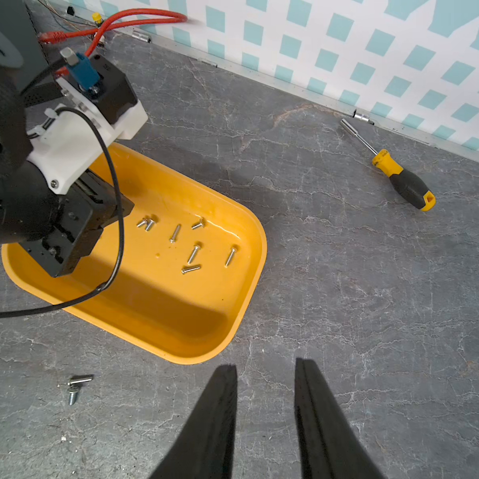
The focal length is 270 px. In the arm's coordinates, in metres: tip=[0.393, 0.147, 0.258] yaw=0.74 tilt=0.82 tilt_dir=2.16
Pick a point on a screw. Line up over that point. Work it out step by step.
Screw: pixel (74, 388)
Spot straight below the gripper: (235, 349)
Offset right in the image ≈ -0.171 m
Offset up in the image ≈ -0.037 m
Image right, in the arm's axes = (cos(yaw), sin(yaw)) = (cos(0.74), sin(0.74)) = (0.738, 0.674)
Image up, in the arm's axes = (-sin(yaw), cos(yaw)) = (-0.674, 0.738)
Move = offset right * image right + offset up * image up = -0.171 * (0.738, 0.674) + (-0.037) * (-0.674, 0.738) = (-0.101, -0.143) m
Target = tip + move = (0.393, 0.147) + (-0.101, -0.143) = (0.292, 0.004) m
Length of the move = sqrt((-0.101)^2 + (-0.143)^2) = 0.175 m
Already lined up (within 0.02 m)? 0.175 >= 0.02, so no
